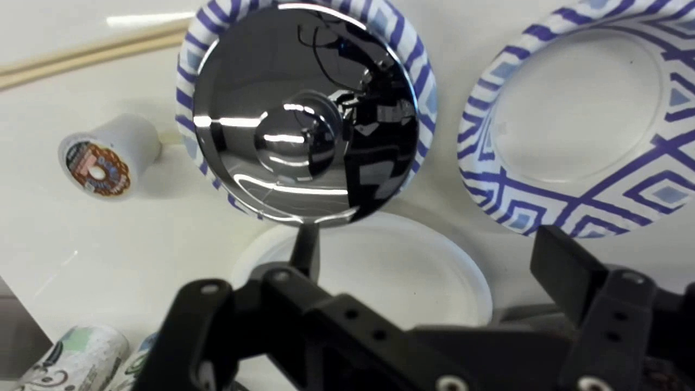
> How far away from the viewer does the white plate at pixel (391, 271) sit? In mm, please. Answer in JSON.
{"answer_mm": 339}
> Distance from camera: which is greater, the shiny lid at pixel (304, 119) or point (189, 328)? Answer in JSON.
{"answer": "shiny lid at pixel (304, 119)"}
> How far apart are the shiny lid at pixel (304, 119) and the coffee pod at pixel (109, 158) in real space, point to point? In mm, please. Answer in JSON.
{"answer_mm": 126}
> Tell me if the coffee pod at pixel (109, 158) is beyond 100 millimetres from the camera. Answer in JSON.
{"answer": true}
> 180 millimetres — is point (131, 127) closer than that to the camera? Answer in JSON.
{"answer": false}
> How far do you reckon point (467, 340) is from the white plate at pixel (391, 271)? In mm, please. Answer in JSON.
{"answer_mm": 249}
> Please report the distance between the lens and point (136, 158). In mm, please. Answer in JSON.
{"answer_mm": 254}
